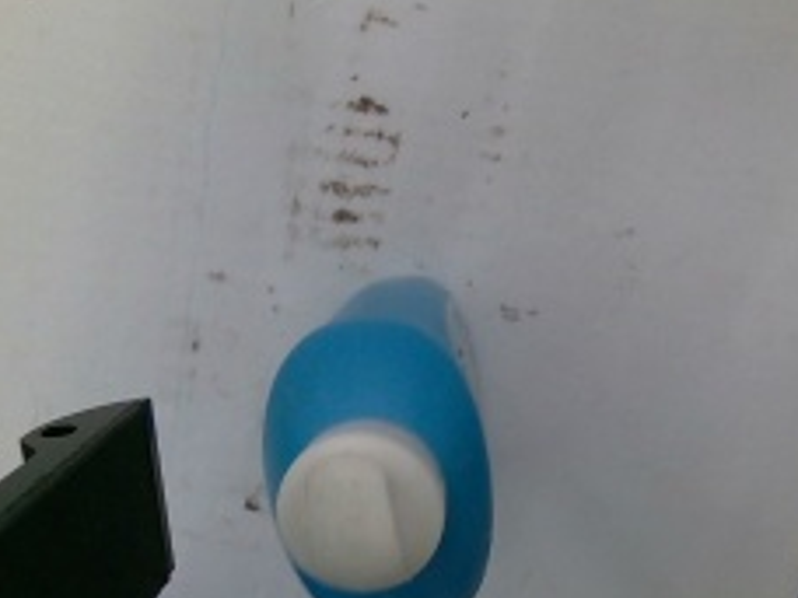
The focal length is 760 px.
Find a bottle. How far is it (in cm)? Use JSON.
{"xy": [372, 428], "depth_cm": 15.2}
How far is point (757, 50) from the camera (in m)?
0.31
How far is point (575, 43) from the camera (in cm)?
30.7
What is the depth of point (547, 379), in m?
0.34
